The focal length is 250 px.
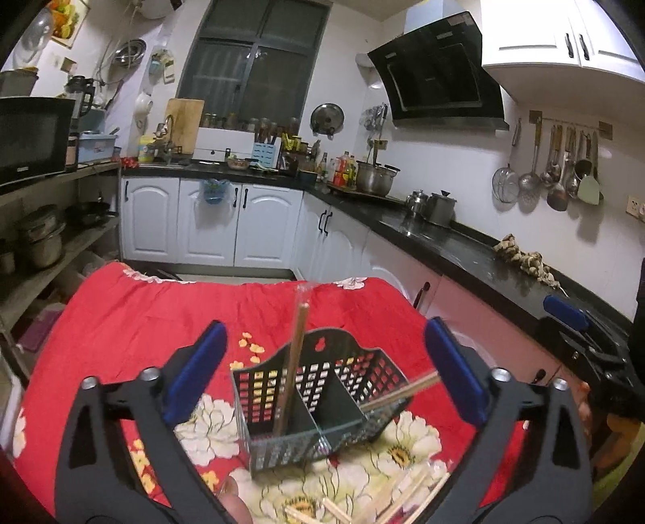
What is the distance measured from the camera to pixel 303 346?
0.221 metres

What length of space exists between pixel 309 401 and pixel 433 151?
4.798 feet

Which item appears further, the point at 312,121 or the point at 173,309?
the point at 312,121

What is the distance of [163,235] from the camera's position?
1395 millimetres

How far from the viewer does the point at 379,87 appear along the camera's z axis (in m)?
1.800

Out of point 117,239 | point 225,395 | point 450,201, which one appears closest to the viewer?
point 225,395

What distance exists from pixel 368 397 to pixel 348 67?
248.6cm

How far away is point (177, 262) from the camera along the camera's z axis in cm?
151.0

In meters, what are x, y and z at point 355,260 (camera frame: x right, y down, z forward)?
(0.137, 0.016, 1.010)

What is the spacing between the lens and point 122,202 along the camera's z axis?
1176 mm

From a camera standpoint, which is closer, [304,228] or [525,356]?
[525,356]

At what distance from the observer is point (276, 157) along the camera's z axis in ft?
6.406

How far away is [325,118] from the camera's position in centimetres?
193.1

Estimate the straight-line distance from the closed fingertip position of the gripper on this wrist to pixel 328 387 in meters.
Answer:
0.169

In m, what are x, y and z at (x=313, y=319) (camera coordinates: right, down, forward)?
(-0.019, 0.128, 0.496)

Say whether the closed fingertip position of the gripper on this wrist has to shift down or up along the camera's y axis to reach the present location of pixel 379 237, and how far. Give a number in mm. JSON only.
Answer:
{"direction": "up", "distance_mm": 103}

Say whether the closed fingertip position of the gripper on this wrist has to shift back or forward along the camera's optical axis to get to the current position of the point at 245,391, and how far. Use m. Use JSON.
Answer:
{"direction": "forward", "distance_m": 0.084}

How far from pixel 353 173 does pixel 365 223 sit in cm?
101.7

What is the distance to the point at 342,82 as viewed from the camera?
1.863 meters

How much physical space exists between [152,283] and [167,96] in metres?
1.892

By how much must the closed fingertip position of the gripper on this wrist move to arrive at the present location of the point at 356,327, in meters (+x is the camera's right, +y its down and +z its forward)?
(0.070, 0.110, 0.359)

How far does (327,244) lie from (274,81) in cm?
165.5

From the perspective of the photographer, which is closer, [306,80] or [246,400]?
[246,400]

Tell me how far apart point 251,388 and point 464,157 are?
135.4 centimetres

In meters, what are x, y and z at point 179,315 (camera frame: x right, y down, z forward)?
(-0.268, 0.109, 0.403)

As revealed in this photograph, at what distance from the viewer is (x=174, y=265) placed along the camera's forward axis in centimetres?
151.4

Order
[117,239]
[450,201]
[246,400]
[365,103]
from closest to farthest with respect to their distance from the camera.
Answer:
[246,400]
[450,201]
[117,239]
[365,103]
